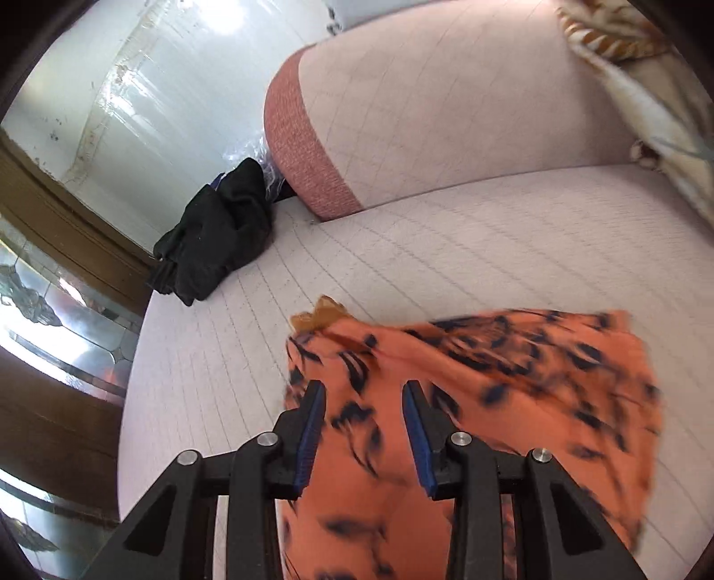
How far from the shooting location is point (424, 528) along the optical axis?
0.301 ft

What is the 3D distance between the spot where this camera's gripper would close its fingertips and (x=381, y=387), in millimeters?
28

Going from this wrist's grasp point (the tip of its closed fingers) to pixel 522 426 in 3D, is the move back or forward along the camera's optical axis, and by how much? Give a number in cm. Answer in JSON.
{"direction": "back", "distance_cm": 2.5}

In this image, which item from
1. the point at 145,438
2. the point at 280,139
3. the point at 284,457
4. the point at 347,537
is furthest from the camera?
the point at 145,438

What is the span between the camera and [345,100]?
22.1 cm

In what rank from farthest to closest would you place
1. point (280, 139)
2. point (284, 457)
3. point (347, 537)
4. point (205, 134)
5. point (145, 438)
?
point (205, 134), point (145, 438), point (280, 139), point (347, 537), point (284, 457)

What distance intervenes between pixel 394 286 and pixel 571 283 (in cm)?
14.6

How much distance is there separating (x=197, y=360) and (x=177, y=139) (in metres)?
0.611

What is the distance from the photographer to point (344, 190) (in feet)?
0.992

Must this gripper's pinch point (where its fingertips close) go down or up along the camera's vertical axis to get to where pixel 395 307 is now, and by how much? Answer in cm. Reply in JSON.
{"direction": "up", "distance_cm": 4.2}

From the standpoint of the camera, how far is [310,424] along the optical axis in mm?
86

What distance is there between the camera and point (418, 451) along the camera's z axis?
0.083m

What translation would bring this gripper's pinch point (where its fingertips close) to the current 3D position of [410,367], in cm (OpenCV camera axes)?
(2.6, -0.8, 1.6)

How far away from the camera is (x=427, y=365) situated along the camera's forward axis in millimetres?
139

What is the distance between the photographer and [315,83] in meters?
0.219

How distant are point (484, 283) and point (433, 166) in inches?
5.83

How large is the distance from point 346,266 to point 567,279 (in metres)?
0.201

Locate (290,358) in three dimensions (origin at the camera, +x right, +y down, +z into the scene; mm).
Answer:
(-50, 31, 185)

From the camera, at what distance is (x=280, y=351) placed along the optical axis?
258 mm

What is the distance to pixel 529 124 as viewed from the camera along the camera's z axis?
0.186 meters

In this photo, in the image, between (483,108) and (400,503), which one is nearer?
(400,503)

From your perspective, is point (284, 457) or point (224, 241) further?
point (224, 241)

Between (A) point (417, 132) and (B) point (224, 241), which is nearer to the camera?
(A) point (417, 132)

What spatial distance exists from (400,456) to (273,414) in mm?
144

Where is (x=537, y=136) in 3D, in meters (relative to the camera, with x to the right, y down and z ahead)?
(0.180, -0.181, 0.193)

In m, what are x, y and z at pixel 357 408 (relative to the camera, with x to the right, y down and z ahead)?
(-0.003, 0.054, 0.152)

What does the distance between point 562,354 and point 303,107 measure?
12.91 inches
